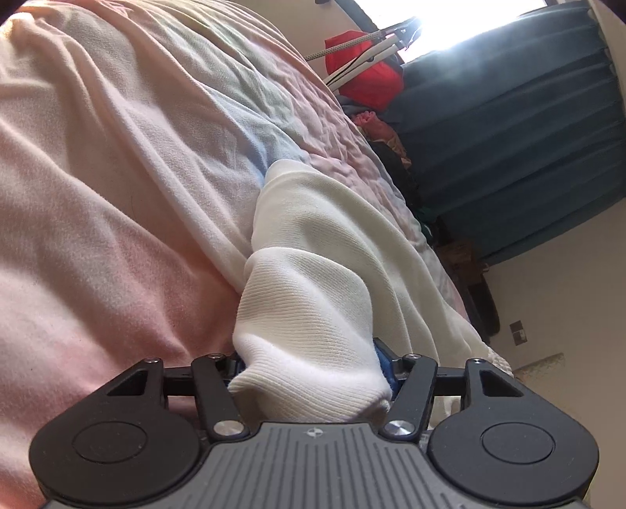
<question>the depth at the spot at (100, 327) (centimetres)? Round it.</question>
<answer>10 cm.</answer>
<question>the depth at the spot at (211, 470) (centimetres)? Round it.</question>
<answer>5 cm.</answer>
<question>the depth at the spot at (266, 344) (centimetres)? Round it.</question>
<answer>10 cm.</answer>
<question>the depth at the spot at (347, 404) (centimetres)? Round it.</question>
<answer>8 cm.</answer>
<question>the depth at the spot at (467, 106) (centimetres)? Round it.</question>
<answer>128 cm.</answer>
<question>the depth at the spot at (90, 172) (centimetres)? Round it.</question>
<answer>11 cm.</answer>
